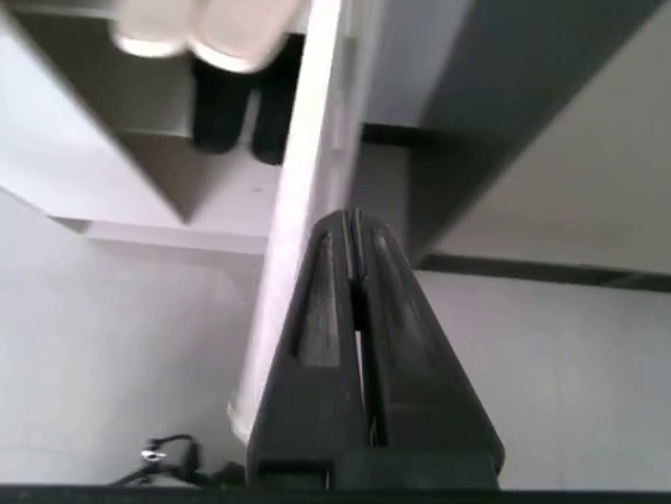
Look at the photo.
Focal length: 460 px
the point at x=408, y=133 distance from lens - 110 cm
the point at x=502, y=90 vs the point at x=197, y=375 closest - The point at x=502, y=90
depth reading for the point at x=487, y=394 - 104 cm
the point at x=667, y=357 distance from lens - 108 cm
